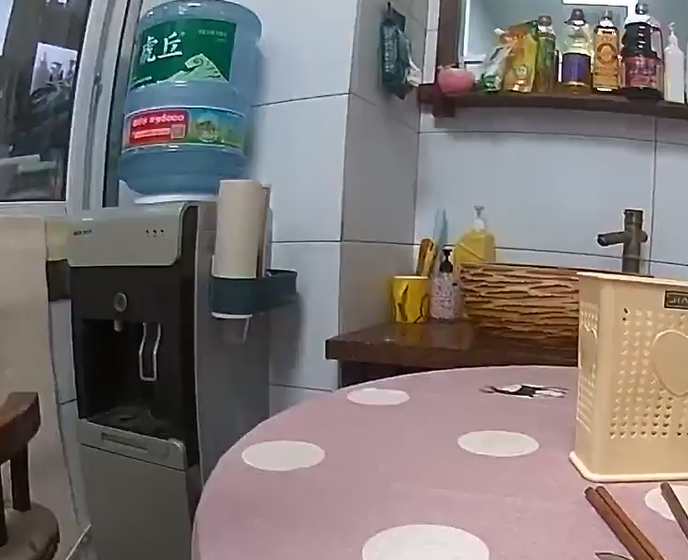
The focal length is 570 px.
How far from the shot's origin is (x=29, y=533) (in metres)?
0.51

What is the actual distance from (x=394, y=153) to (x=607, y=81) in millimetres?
522

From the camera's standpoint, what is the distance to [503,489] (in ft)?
1.21

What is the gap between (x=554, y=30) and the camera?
49.27 inches

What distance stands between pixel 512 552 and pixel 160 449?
812 millimetres

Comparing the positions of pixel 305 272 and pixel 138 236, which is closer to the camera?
pixel 138 236

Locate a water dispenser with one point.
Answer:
(142, 349)

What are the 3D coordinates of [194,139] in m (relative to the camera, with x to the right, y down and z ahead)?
(-0.278, -0.264, 1.003)

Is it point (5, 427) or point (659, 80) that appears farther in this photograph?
point (659, 80)

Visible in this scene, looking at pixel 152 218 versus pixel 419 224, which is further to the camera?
pixel 419 224

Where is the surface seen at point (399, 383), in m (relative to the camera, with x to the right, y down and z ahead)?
(0.069, 0.129, 0.701)

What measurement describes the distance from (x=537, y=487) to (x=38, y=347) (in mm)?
979

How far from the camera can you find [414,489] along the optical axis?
1.233ft

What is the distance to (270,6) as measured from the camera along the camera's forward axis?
3.828ft

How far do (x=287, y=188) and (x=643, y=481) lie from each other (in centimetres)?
92.4

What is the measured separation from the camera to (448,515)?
332mm

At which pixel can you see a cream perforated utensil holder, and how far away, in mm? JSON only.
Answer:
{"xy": [666, 390], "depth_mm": 360}

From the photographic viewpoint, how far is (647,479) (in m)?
0.36

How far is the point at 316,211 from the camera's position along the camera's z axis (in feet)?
3.70
